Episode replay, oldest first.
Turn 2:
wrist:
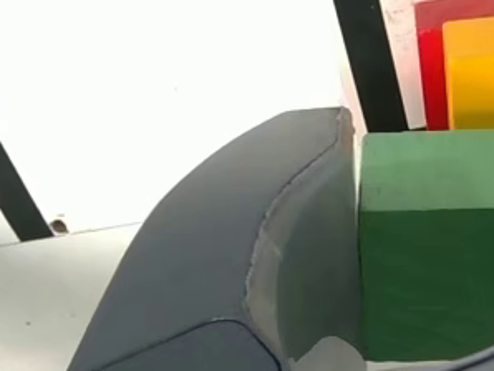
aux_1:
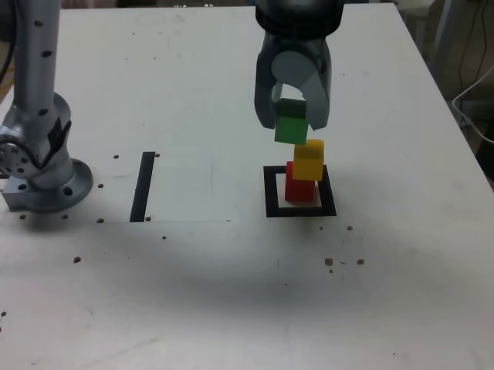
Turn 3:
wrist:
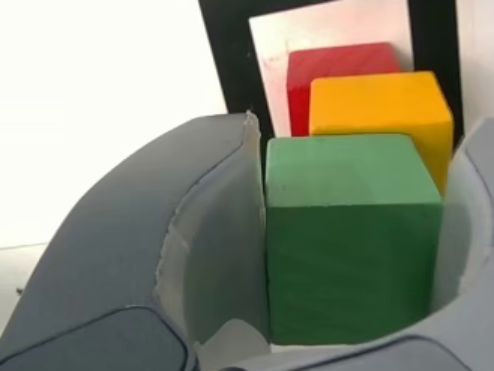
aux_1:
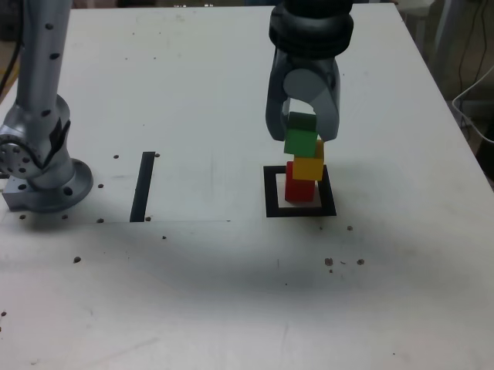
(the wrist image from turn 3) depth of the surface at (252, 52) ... 239 mm
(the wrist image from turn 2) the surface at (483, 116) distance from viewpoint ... 181 mm
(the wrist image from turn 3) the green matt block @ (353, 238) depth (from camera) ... 125 mm
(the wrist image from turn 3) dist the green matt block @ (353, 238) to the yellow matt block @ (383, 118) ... 55 mm
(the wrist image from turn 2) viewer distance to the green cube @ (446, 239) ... 117 mm
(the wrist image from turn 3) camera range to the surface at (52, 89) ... 257 mm
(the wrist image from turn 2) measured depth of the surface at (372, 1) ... 252 mm
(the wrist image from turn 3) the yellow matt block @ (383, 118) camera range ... 167 mm
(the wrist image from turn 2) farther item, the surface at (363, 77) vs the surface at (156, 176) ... the surface at (156, 176)
